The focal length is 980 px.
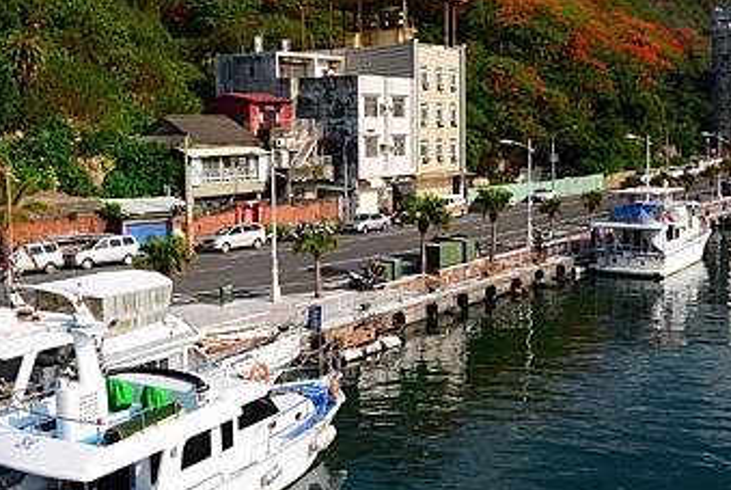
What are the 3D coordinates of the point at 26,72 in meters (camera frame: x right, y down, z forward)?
(-19.99, -10.17, 56.98)

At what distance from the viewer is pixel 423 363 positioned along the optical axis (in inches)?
1477

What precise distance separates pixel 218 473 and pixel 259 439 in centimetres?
162

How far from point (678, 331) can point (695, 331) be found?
2.28ft

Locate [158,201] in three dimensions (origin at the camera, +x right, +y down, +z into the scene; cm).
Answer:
(-1158, -241, 5463)

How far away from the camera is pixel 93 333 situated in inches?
880

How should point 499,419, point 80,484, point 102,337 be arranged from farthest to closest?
point 499,419
point 102,337
point 80,484

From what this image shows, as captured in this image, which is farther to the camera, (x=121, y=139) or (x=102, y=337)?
(x=121, y=139)

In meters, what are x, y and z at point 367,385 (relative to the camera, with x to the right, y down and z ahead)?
(0.06, 4.85, 34.61)

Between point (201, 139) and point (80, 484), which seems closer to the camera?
point (80, 484)

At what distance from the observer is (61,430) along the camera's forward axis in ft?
69.2

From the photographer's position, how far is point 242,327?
3508cm

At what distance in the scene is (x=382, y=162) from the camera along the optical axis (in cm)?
6993

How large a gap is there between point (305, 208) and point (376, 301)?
22.2m

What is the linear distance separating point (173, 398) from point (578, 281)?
35978 mm

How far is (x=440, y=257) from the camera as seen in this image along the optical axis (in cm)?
4886

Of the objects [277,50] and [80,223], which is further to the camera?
[277,50]

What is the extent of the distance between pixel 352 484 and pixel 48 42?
43.5 meters

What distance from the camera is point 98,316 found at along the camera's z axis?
88.4 feet

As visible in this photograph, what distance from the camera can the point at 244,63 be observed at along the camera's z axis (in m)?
71.9

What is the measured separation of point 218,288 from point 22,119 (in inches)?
846

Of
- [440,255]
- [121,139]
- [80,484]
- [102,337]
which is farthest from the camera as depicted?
[121,139]

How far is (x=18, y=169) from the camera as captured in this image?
52.9 m
